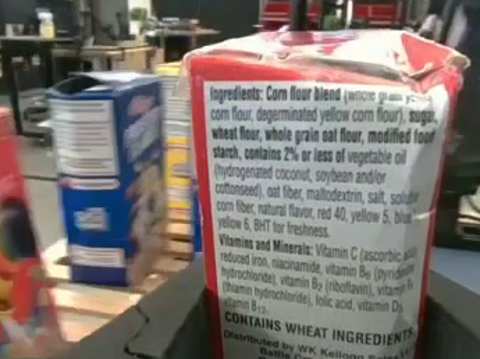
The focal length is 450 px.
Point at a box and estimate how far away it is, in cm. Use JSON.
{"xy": [230, 351], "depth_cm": 8.2}
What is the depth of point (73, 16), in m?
4.168
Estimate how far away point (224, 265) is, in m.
0.077
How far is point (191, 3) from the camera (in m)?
5.130
